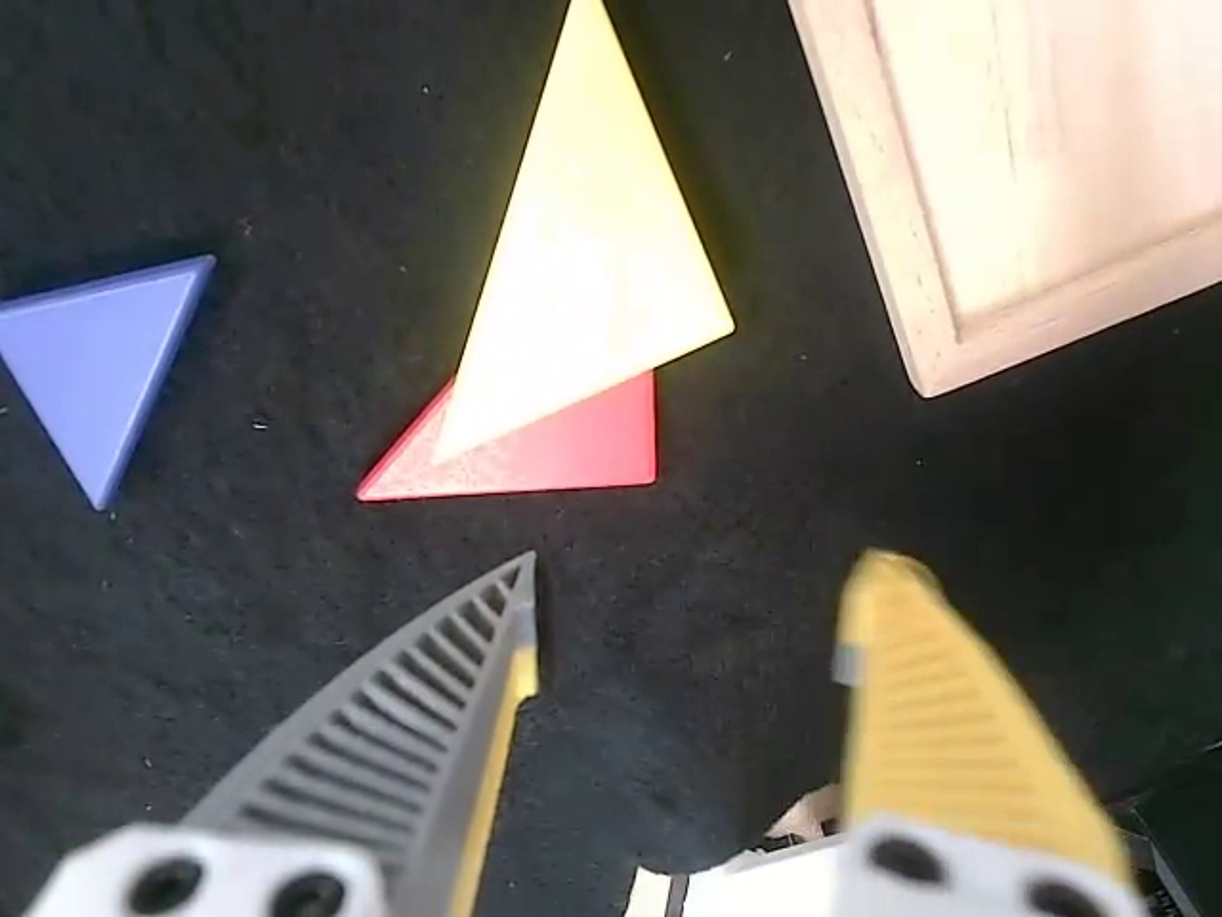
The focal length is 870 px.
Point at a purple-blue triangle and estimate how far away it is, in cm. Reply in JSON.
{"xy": [90, 348], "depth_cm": 17.4}
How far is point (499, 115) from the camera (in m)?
0.162
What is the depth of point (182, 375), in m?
0.186
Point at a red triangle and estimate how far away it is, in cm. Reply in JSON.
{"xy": [600, 444], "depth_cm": 18.8}
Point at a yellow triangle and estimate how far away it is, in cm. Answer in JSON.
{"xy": [600, 295], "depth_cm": 16.4}
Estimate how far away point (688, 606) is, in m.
0.223
